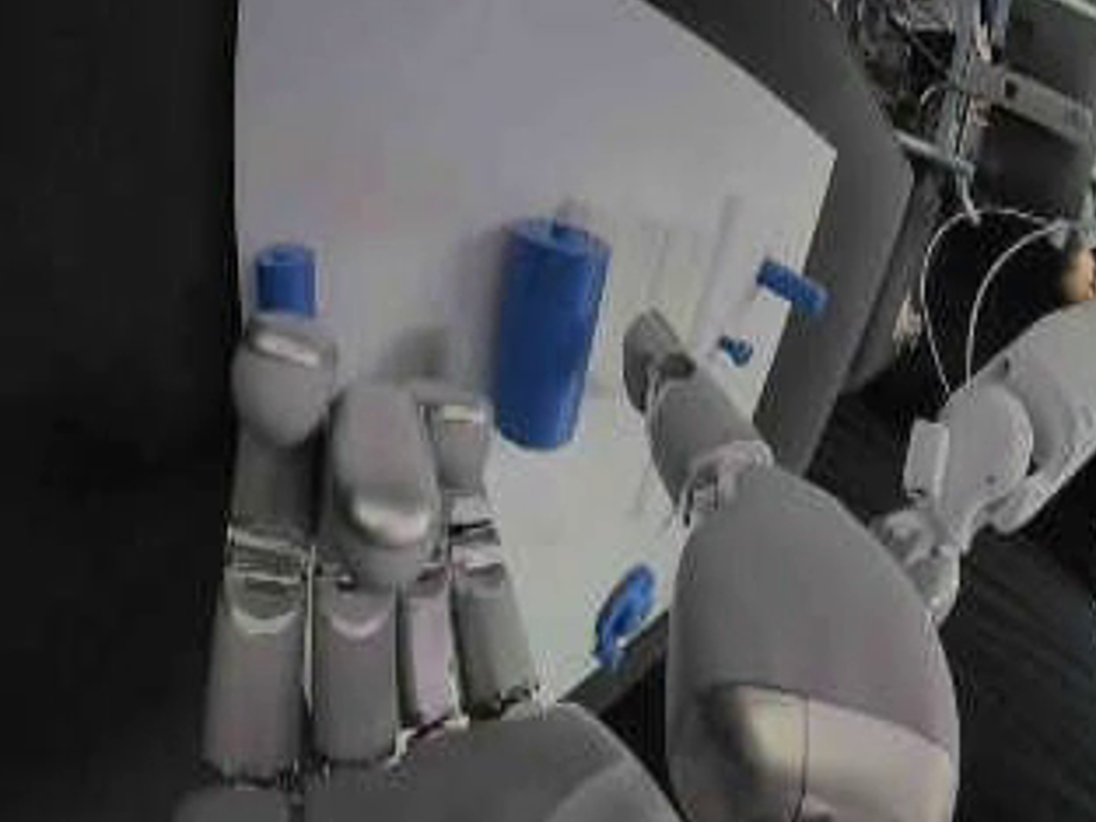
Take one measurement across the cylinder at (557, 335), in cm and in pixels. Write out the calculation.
Real size: about 3.2 cm
Edge pixels: (496, 329), (594, 339)
Size in pixels = sqrt((594 - 496)^2 + (339 - 329)^2) = 99 px
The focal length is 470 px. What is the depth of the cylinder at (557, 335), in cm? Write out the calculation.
Depth = focal length * real size / size in pixels = 470 * 3.2 / 99 = 15.2 cm
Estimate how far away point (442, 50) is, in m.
0.113
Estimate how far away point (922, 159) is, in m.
0.904
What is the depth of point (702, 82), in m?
0.180
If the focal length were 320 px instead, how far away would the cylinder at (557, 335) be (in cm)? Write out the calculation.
Depth = focal length * real size / size in pixels = 320 * 3.2 / 99 = 10.3 cm
